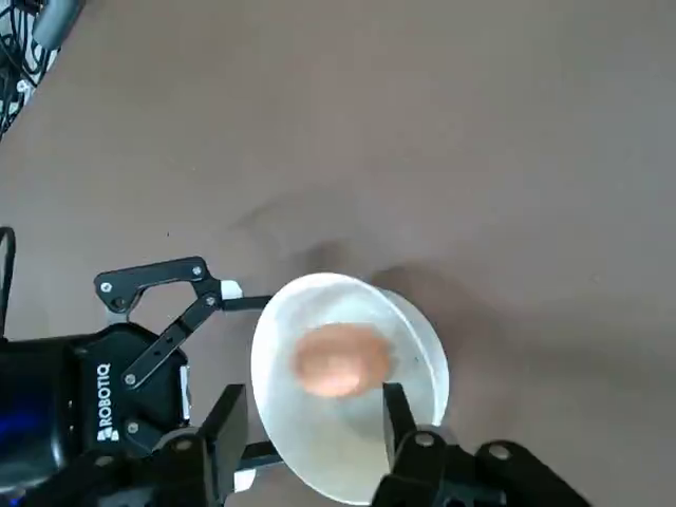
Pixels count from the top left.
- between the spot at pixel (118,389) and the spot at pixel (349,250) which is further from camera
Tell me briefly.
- Looks like the spot at pixel (349,250).
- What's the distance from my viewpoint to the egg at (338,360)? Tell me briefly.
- Close to 0.22 m.
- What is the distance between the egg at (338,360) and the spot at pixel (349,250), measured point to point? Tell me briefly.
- Close to 0.07 m.
